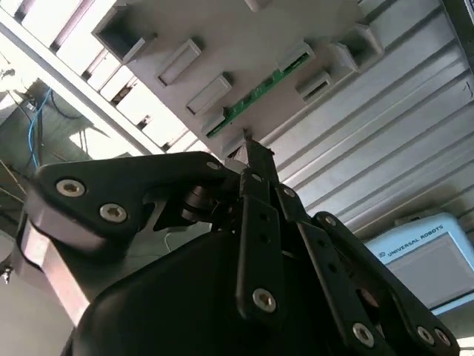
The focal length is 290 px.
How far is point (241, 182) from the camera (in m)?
0.118
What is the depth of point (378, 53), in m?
0.272
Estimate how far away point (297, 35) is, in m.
0.297
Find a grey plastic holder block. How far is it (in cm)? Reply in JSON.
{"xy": [188, 52], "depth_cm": 29.7}
